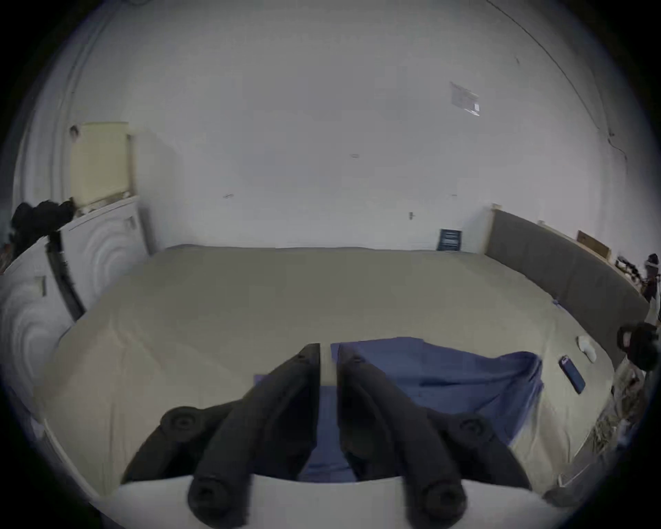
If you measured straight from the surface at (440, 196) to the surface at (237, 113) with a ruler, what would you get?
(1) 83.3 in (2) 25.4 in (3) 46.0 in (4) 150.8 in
3
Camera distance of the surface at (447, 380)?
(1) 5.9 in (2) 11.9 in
2
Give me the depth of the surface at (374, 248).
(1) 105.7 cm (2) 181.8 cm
1
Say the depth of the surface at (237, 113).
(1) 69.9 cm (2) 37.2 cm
1
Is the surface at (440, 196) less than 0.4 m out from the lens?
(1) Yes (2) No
2
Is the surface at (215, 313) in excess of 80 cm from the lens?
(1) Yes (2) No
2
